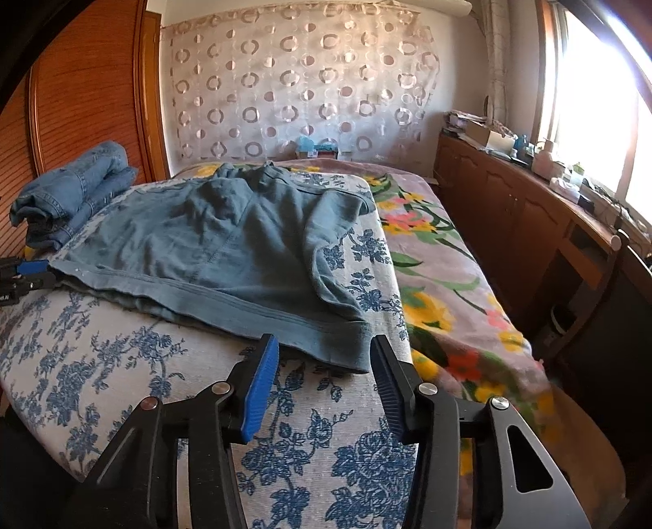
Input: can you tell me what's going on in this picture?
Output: a gripper is in front of a bed where a blue-grey garment is laid out flat on floral fabric, with folded denim to the left and a cluttered wooden cabinet by the window.
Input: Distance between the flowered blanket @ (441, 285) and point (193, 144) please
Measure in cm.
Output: about 231.7 cm
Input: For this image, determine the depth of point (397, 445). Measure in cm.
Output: about 11.4 cm
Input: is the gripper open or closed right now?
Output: the gripper is open, with its two jaws spread apart.
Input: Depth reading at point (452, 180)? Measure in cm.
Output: about 163.7 cm
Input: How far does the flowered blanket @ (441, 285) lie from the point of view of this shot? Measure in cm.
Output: about 60.6 cm
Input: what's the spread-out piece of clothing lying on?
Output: a white cloth with blue flowers
